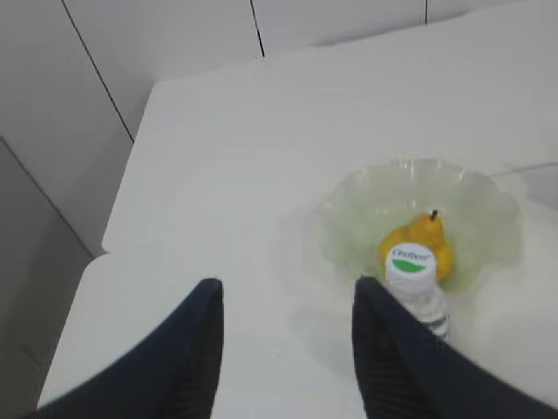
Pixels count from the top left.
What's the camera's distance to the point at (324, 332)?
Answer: Close to 0.460 m.
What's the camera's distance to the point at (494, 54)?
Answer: Close to 0.855 m.
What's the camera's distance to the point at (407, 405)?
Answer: Close to 0.076 m.
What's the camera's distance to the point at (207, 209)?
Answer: Close to 0.658 m.
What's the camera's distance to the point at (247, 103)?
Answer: Close to 0.900 m.
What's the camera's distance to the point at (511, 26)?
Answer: Close to 0.935 m.
